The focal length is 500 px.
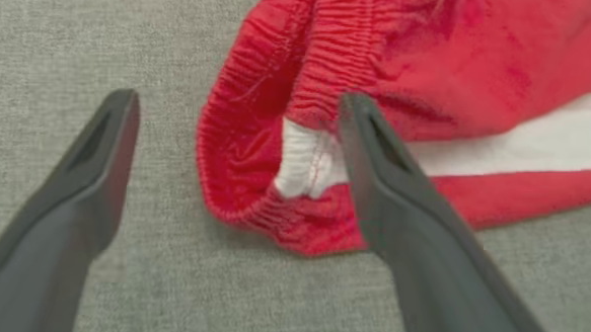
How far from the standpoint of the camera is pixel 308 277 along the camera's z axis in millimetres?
161

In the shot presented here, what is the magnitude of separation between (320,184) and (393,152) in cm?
5.6

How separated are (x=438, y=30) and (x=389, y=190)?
0.098 m

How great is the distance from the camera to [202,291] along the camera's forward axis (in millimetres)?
151

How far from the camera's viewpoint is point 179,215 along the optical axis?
0.512 ft

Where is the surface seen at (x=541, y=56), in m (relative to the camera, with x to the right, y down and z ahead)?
(0.086, -0.039, 0.181)

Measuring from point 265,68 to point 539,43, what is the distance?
10.2 centimetres

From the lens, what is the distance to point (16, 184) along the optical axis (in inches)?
5.72

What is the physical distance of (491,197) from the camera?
0.592 ft

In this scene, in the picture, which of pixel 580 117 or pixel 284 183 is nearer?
pixel 284 183

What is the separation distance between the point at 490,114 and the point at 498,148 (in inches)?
1.10

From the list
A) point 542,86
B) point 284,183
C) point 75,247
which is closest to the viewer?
point 75,247

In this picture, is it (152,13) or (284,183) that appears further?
(152,13)

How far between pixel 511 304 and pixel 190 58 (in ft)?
0.455

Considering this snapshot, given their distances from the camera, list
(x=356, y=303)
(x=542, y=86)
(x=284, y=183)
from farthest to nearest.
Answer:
(x=542, y=86), (x=356, y=303), (x=284, y=183)

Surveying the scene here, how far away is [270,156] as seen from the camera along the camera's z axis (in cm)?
14.8

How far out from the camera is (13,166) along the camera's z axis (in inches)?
5.78

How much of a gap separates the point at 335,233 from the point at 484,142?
0.221 feet

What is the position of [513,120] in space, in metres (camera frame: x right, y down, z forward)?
(0.072, -0.016, 0.175)

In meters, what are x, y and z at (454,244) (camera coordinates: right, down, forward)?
(0.022, 0.011, 0.076)

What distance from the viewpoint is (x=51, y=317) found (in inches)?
2.74

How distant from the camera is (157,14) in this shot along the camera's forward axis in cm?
18.3
